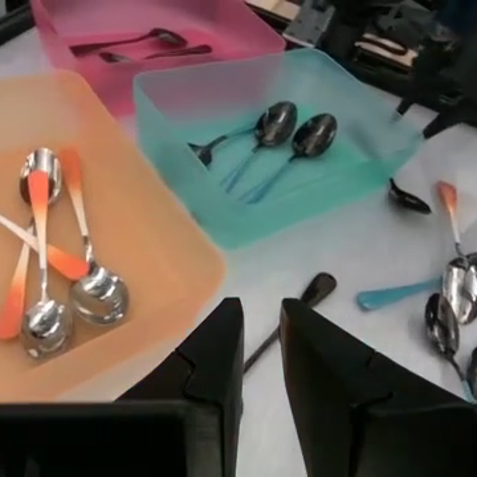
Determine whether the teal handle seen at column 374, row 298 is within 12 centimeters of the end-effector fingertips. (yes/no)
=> No
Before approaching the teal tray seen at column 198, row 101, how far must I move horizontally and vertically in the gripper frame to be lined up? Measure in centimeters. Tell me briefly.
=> The gripper should go 3.7 centimeters left and 4.1 centimeters up.
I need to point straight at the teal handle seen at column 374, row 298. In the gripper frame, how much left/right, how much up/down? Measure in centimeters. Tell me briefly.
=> Move the gripper 12.2 centimeters right and 11.8 centimeters down.
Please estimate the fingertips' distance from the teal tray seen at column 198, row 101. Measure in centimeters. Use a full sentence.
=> The distance separating the teal tray seen at column 198, row 101 from the fingertips is 38.7 centimeters.
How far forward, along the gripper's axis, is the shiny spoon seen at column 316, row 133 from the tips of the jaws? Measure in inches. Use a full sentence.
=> The shiny spoon seen at column 316, row 133 lies ahead of the gripper tips, along the gripper axis, by 15.3 inches.
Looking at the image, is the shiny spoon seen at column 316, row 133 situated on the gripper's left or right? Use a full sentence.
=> To bring the tool in line with the shiny spoon seen at column 316, row 133, nudge it right.
